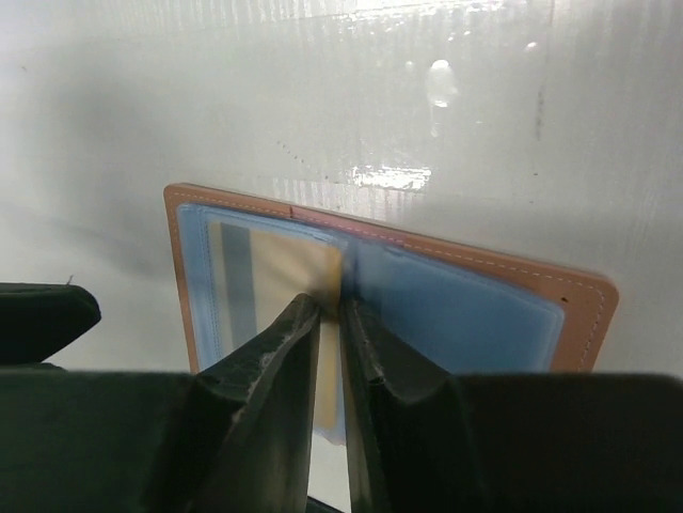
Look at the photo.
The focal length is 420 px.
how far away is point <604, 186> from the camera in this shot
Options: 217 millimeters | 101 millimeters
101 millimeters
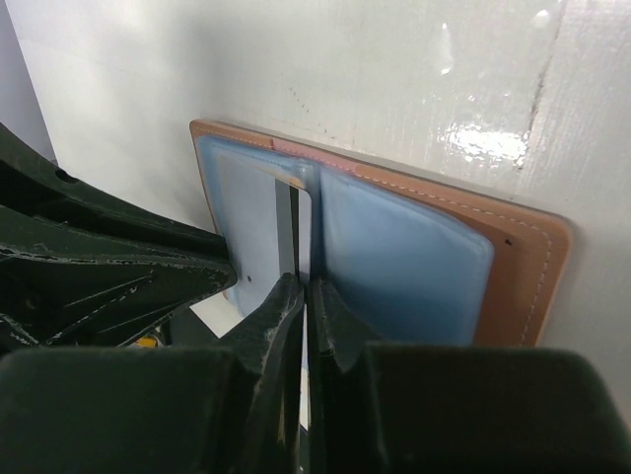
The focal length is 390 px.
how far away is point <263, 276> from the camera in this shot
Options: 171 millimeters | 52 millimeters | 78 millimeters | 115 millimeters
171 millimeters
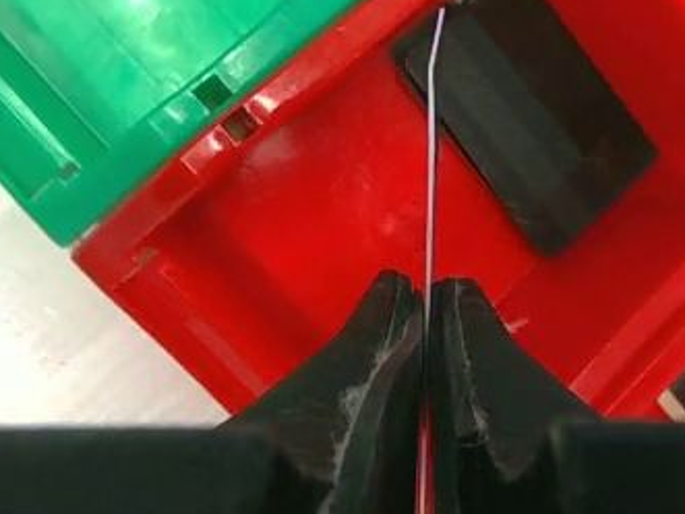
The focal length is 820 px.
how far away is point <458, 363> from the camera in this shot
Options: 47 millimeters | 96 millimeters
96 millimeters
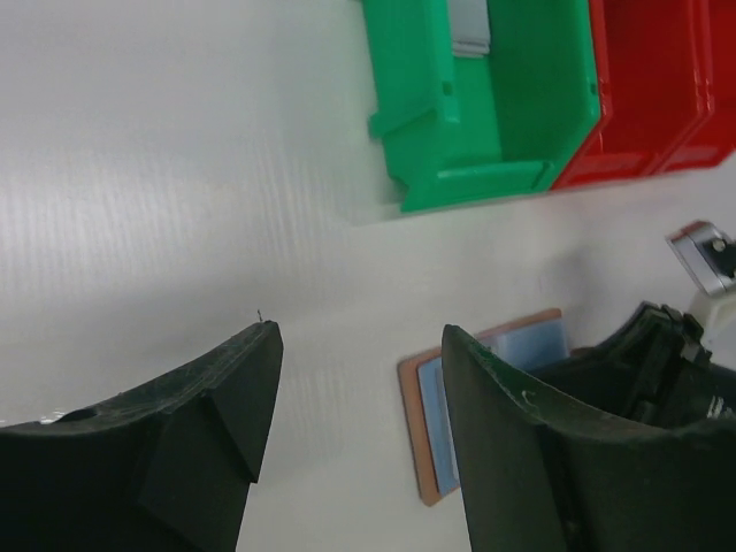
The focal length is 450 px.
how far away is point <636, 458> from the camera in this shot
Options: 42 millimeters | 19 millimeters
42 millimeters
